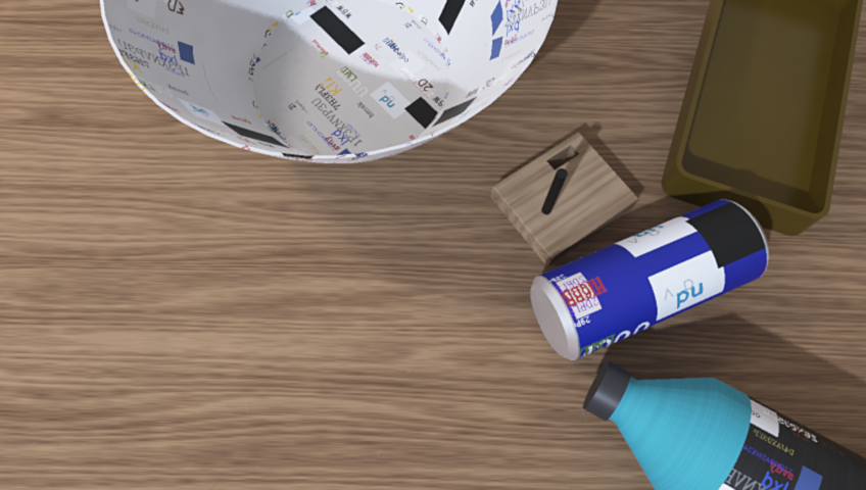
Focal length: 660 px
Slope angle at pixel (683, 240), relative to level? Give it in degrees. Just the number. 16
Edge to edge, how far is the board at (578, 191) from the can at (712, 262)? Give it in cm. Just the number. 1.2
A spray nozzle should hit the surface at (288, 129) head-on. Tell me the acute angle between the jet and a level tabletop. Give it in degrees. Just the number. 90
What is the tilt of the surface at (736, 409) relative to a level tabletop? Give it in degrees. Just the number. 27
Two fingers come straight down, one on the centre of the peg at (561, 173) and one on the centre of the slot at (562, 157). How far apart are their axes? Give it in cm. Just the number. 4.1
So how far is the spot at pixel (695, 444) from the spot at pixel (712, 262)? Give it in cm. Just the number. 10.6
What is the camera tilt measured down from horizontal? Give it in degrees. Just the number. 68
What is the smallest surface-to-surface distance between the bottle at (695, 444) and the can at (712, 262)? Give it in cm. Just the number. 0.9
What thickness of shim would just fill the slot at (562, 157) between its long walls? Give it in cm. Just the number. 0.9
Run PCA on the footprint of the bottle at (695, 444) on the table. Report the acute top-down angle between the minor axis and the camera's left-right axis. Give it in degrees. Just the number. 63
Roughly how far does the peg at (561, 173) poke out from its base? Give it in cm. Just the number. 5.0
